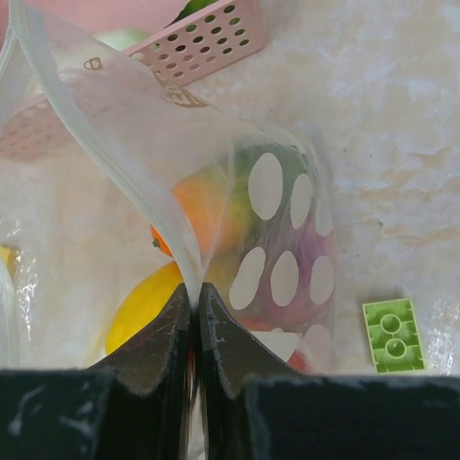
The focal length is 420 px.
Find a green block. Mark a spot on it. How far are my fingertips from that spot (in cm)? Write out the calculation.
Where the fingertips would meet: at (196, 290), depth ≈ 14.9 cm
Green block: at (394, 339), depth ≈ 27.7 cm
Ahead = object depth − fingertip depth = 27.7 − 14.9 = 12.8 cm
Right of the fingertips ≈ 13.0 cm
Down from the fingertips ≈ 5.1 cm
Total distance = √(ahead² + right² + down²) = √(12.8² + 13.0² + 5.1²) = 18.9 cm
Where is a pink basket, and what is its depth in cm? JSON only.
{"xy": [219, 35], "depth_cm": 31.3}
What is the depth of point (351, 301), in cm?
30.7
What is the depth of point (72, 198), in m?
0.394
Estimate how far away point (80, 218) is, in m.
0.390
